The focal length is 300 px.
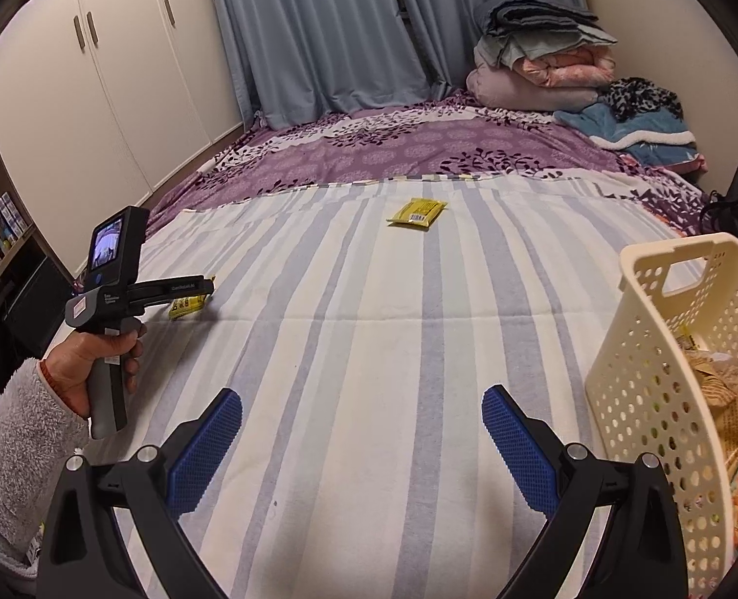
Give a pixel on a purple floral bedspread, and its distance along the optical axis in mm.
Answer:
(388, 143), 849 mm

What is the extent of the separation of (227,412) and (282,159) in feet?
3.386

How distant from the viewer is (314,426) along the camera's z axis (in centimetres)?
19.7

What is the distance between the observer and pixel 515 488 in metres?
0.138

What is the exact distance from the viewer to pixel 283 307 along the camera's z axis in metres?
0.296

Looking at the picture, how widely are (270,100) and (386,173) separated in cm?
105.0

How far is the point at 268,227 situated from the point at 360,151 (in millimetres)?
509

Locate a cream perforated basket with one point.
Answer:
(657, 381)

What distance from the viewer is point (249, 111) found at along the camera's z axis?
1255 millimetres

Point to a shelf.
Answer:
(3,267)

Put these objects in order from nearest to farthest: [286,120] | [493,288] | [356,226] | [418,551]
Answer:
1. [418,551]
2. [493,288]
3. [356,226]
4. [286,120]

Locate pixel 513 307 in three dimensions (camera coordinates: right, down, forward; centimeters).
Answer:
(12.3, 0.7, 23.5)

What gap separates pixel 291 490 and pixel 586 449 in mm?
173

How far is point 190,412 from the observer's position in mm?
222

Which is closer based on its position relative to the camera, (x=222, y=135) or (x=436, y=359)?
(x=436, y=359)

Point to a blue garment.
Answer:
[627,127]

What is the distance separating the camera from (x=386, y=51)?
1.030 m

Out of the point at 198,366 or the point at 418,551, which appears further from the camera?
the point at 198,366

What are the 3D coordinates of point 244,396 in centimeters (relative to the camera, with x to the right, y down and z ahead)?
(-10.3, 8.1, 22.6)

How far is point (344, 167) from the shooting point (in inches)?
30.19

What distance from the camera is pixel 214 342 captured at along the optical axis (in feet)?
0.920
